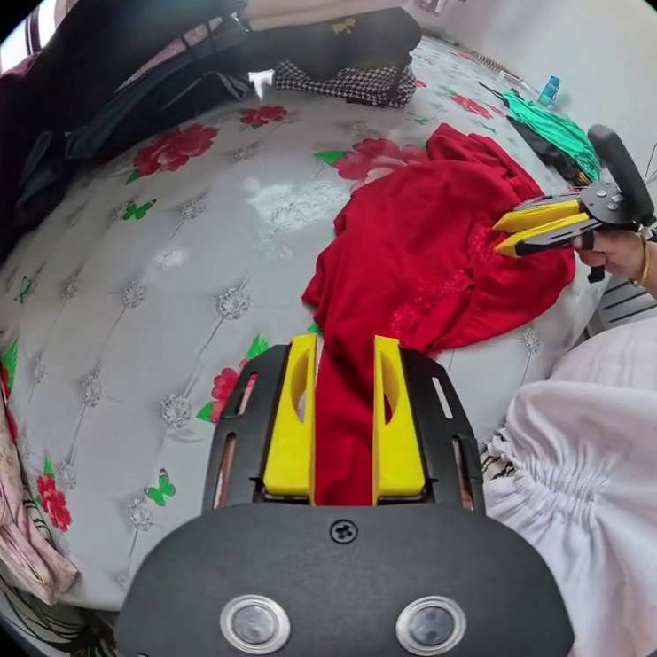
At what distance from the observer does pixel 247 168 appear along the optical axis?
31.9 cm

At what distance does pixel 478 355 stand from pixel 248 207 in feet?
1.124

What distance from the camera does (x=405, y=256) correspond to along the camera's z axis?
284mm

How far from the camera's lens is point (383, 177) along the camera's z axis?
0.320 meters

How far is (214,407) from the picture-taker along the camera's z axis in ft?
0.754

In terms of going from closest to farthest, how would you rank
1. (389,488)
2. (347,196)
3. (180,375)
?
(389,488) → (180,375) → (347,196)

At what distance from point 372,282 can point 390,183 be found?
16.7 centimetres

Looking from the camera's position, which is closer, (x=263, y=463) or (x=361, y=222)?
(x=263, y=463)

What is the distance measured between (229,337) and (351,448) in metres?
0.167

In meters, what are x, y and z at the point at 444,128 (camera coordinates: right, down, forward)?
(0.232, -0.425, 0.388)

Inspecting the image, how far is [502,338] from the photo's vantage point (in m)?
0.274

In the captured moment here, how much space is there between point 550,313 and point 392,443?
40.8 cm

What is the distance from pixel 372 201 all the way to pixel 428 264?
0.110 m

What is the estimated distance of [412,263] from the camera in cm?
28.4

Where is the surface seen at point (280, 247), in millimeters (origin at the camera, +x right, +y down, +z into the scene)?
(-57, -95, 284)

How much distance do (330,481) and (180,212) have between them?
373mm

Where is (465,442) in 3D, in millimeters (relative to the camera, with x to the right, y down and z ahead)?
(44, 37, 68)

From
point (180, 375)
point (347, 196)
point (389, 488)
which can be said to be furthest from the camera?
point (347, 196)

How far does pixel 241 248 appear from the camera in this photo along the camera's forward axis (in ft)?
0.918

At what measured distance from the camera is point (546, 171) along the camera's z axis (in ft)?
1.517

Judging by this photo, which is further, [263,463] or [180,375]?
[180,375]

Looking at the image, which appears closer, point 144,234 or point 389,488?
point 389,488

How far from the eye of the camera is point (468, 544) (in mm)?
38
